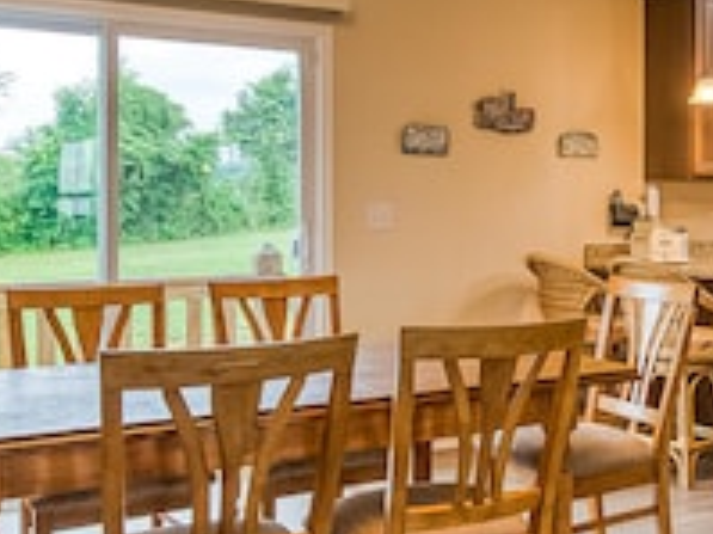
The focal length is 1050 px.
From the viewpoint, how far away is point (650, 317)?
3.07 metres

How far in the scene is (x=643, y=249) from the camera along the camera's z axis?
5.38 m

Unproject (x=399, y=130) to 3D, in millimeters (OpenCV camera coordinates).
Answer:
(221, -633, 4871)

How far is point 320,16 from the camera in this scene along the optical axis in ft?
15.4

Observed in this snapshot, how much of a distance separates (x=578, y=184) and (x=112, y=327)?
9.04ft

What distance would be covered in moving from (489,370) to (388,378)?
62cm

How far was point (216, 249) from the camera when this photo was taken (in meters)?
4.66

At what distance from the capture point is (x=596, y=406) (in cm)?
328

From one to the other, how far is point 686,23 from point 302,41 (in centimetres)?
205

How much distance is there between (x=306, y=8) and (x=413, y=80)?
0.61 metres

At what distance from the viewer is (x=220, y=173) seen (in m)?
4.66

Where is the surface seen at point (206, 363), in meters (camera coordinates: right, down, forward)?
(-0.23, 0.15, 1.77)

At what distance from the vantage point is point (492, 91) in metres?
5.10

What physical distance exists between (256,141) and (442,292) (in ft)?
3.66

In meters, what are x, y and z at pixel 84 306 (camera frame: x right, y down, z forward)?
(-0.78, 0.11, 3.27)

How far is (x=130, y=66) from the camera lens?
4.49 metres

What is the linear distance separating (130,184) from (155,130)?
0.81 feet

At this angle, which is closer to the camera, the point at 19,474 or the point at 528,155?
the point at 19,474

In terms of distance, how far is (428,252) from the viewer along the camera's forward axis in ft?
16.3
